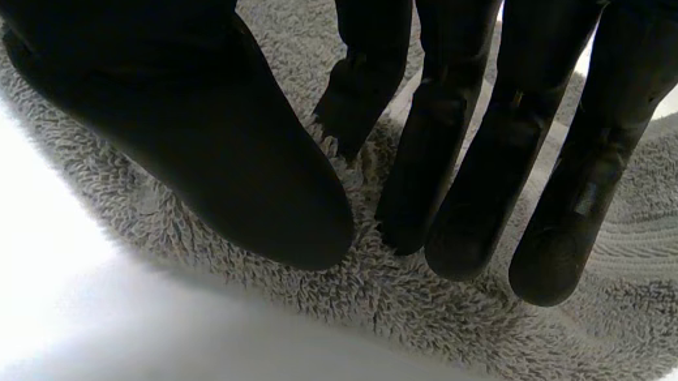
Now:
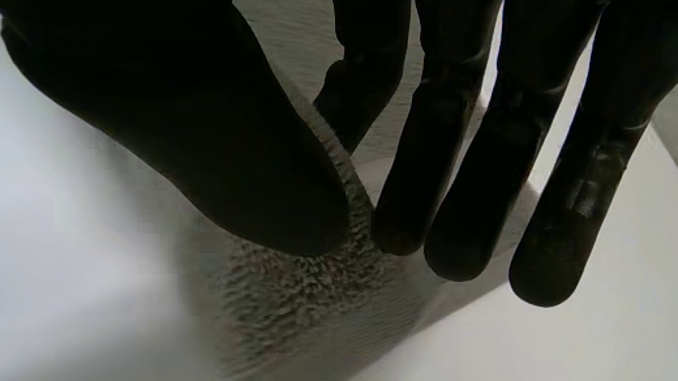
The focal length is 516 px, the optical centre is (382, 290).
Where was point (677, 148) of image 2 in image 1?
out of view
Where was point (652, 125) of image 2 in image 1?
out of view
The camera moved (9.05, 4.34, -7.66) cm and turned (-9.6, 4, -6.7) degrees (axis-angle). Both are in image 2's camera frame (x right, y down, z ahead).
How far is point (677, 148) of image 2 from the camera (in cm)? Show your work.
Same point in image 1: out of view, so can't triangulate
Depth by eye ≈ 62.5 cm
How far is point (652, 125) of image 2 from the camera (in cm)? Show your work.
Same point in image 1: out of view, so can't triangulate
Depth by eye ≈ 63.3 cm
